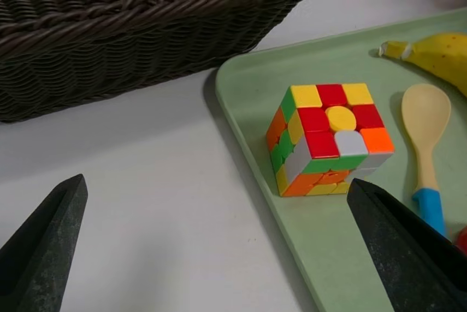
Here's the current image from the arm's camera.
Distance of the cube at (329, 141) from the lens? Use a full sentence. From where the picture was taken, the cube at (329, 141) is about 21.0 cm away.
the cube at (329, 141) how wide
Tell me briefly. The breadth of the cube at (329, 141) is about 8.0 cm.
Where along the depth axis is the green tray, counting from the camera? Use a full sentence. The image puts the green tray at a depth of 31.9 cm.
